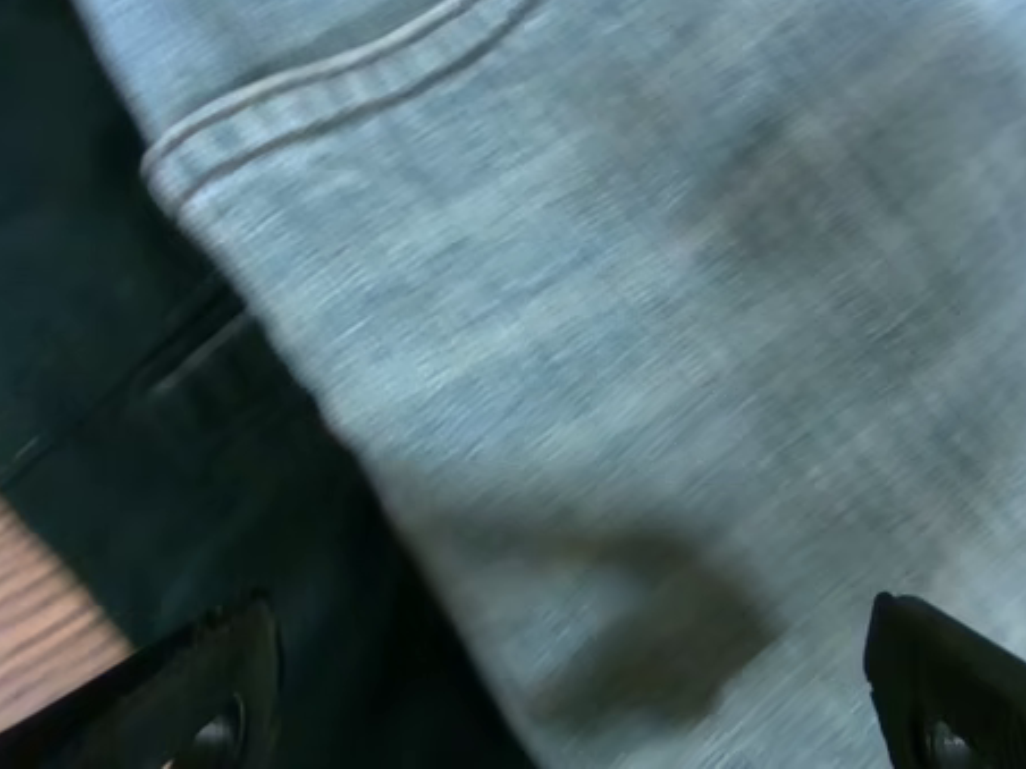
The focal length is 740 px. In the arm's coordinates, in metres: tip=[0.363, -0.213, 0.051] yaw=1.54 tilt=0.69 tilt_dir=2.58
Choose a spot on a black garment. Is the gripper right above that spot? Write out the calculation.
Black garment: pixel (155, 450)
Spot straight below the gripper: (527, 596)
Gap right in the picture ~ -0.058 m
Gap up in the picture ~ 0.023 m
Picture right, in the arm's axes = (cos(yaw), sin(yaw)) = (cos(1.54), sin(1.54)) = (0.031, 1.000)
Picture up, in the arm's axes = (-sin(yaw), cos(yaw)) = (-1.000, 0.031)
Move = gap right * picture right + gap up * picture up = -0.058 * (0.031, 1.000) + 0.023 * (-1.000, 0.031) = (-0.025, -0.057) m
Target = tip + move = (0.363, -0.213) + (-0.025, -0.057) = (0.338, -0.270) m
Length of the move = sqrt((-0.025)**2 + (-0.057)**2) = 0.062 m
Lined up (within 0.02 m)? 0.062 >= 0.02, so no
